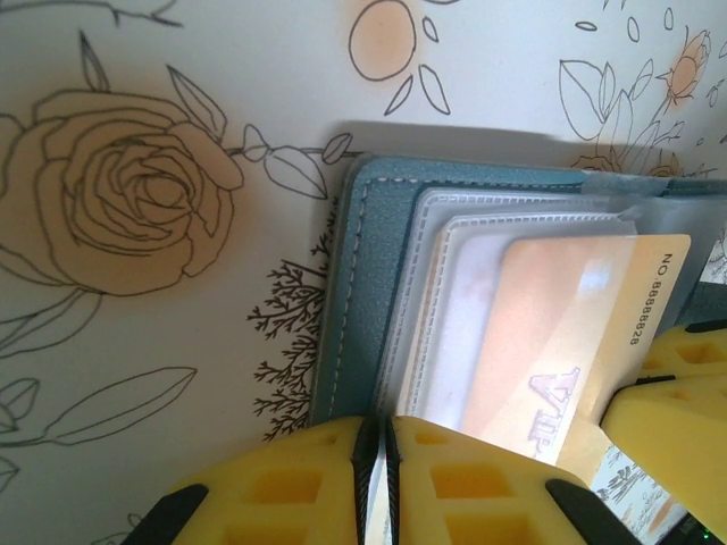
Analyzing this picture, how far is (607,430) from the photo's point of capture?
0.123 m

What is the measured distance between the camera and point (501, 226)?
84 millimetres

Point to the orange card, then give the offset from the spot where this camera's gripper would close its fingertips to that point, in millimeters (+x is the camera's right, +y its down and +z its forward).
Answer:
[568, 325], offset (45, -22, 9)

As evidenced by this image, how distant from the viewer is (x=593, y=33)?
0.094 metres

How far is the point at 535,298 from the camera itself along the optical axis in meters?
0.095

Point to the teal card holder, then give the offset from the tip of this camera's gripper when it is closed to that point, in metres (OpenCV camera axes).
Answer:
[361, 261], offset (-0.003, -0.036, -0.019)

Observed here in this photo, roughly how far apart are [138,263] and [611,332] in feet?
0.345

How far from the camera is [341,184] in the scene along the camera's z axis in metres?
0.072

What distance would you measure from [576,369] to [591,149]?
0.180ft

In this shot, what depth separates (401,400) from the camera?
89 millimetres

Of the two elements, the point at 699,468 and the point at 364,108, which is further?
the point at 699,468

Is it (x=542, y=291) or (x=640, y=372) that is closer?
(x=542, y=291)

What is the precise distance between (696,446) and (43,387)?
13.1cm

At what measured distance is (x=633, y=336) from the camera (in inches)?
4.43

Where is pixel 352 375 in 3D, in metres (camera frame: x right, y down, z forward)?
(-0.003, 0.019, 0.084)

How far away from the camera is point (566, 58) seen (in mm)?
92

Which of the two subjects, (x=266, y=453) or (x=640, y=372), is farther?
(x=640, y=372)

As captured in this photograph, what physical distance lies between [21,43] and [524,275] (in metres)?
0.085

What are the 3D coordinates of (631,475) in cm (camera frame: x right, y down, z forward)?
(15.0, 11.5, 25.0)
